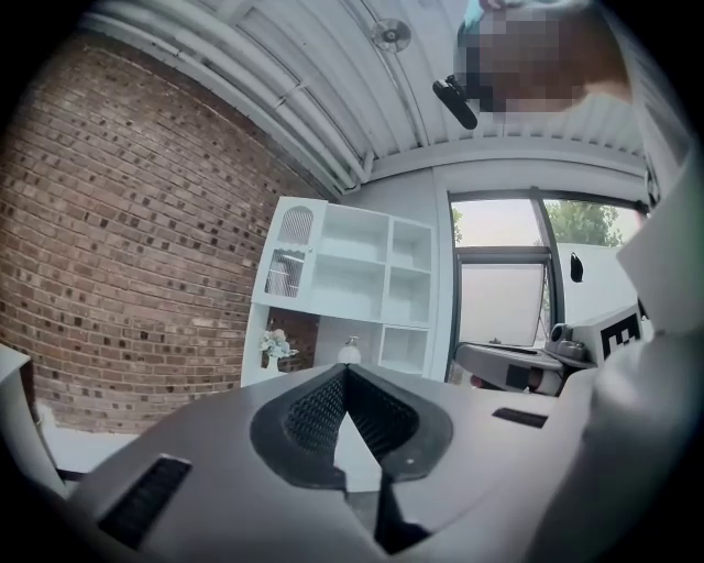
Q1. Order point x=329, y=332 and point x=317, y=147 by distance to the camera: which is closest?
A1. Point x=317, y=147.

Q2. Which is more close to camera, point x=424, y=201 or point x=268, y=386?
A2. Point x=268, y=386.

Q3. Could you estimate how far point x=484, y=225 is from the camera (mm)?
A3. 1346 millimetres.

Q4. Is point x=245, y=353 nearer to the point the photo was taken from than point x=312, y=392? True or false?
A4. False.

